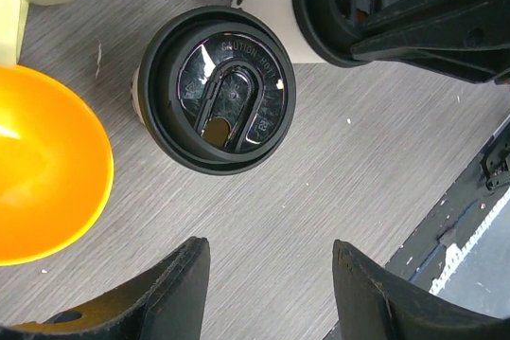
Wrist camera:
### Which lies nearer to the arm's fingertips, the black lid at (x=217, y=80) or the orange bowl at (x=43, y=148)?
Go with the black lid.

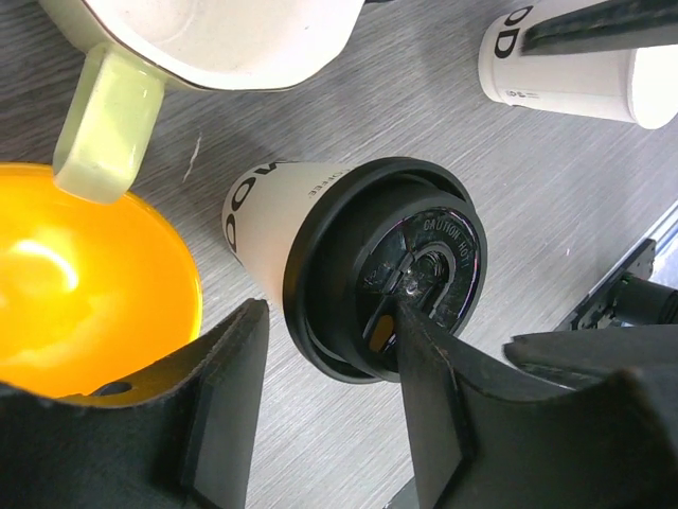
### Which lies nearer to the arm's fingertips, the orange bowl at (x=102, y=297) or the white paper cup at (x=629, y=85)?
Go with the orange bowl.

